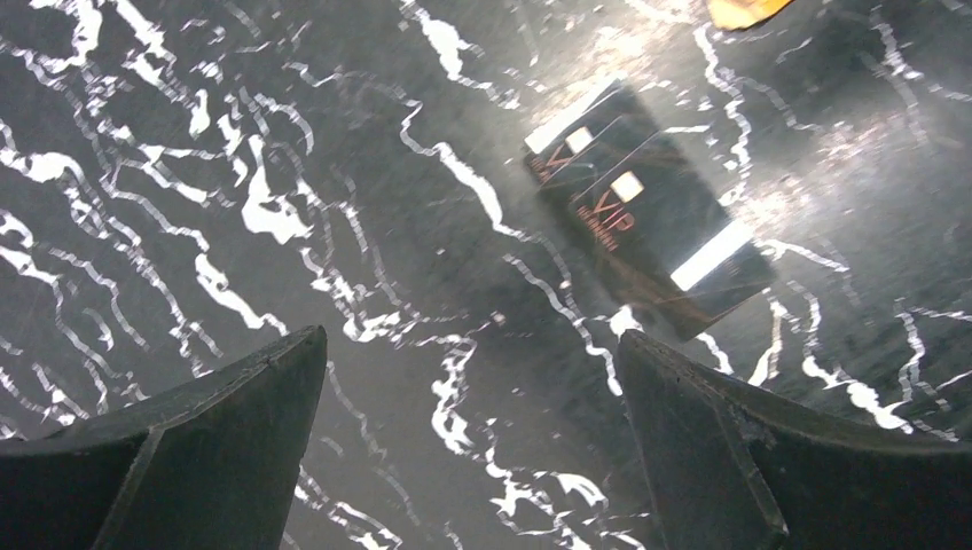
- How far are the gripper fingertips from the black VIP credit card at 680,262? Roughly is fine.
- 13 centimeters
